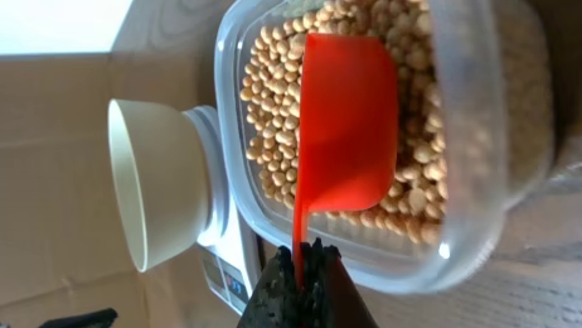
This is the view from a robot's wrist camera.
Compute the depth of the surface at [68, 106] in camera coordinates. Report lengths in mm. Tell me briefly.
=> Looks like 1067 millimeters.
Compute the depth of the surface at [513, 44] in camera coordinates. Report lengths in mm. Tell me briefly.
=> Looks like 122 millimeters.
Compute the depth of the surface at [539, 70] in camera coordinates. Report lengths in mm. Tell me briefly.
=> Looks like 135 millimeters.
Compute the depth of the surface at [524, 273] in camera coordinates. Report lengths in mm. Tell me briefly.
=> Looks like 167 millimeters.
